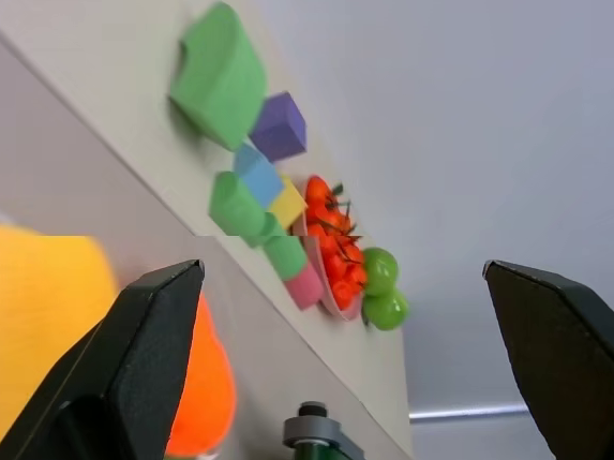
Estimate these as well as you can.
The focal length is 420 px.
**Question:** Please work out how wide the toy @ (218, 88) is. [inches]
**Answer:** about 3 inches

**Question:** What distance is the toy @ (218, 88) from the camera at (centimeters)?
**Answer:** about 30 centimeters

